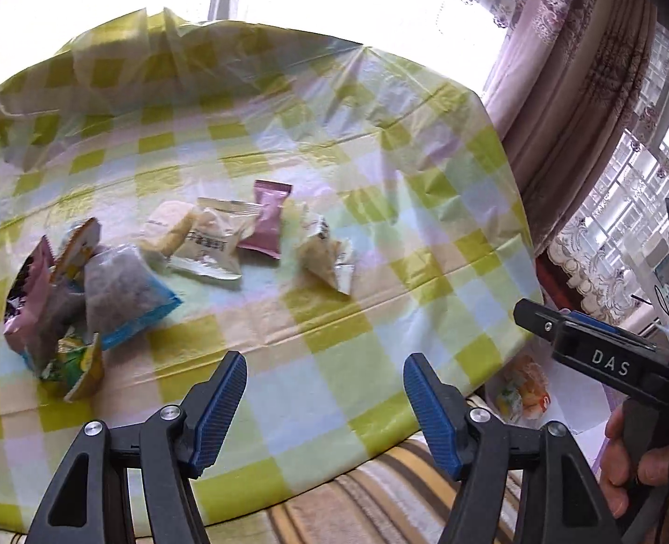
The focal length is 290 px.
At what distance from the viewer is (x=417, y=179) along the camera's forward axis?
0.377 metres

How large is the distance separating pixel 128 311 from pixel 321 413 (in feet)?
0.486

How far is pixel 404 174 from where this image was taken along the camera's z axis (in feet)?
1.235

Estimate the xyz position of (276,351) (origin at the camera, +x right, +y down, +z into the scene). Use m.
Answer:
(-0.041, 0.057, 0.197)

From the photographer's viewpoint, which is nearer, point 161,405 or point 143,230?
point 161,405

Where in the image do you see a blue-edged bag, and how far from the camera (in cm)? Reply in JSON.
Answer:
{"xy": [123, 294], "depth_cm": 15.3}

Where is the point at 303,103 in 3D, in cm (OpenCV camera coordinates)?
(-4.9, -28.3, 42.5)

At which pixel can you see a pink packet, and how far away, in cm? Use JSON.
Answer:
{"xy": [267, 220], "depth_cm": 24.4}

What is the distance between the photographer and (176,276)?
211 millimetres

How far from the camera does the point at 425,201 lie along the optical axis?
1.179 feet

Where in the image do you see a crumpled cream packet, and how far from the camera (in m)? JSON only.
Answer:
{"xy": [326, 254], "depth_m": 0.233}

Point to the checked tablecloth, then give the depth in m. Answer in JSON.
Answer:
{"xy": [328, 332], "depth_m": 0.218}

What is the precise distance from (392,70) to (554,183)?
1.314 m

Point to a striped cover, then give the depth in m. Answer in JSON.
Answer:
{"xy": [375, 510], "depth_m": 0.117}

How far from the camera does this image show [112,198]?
0.801ft

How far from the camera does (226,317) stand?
0.203 metres

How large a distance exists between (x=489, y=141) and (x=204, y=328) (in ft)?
1.355

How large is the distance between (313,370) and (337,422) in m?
0.041

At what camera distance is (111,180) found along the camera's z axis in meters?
0.260

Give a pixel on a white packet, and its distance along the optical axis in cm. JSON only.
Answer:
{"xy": [212, 248], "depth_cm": 22.5}

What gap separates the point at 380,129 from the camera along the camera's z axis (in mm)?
409

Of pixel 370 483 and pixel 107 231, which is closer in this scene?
pixel 370 483

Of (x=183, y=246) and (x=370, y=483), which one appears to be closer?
(x=370, y=483)
